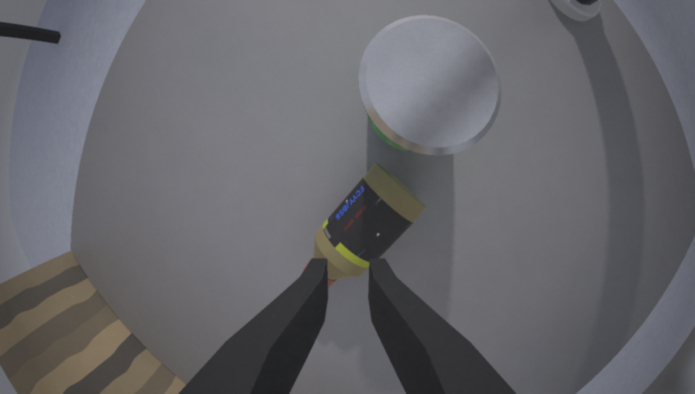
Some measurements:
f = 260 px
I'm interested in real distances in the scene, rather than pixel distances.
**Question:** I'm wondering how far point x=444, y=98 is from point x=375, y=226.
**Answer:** 10.3 cm

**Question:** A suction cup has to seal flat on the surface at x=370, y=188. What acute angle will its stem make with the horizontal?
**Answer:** 46°

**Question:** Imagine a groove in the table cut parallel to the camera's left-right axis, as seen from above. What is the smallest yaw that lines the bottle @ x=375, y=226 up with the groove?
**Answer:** 50°

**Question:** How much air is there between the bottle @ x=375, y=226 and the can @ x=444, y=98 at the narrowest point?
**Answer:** 1.8 cm

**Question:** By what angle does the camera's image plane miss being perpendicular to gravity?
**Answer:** 13°

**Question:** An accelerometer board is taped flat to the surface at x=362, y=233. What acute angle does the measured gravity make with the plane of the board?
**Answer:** 86°

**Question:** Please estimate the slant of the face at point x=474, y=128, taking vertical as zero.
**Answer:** 90°

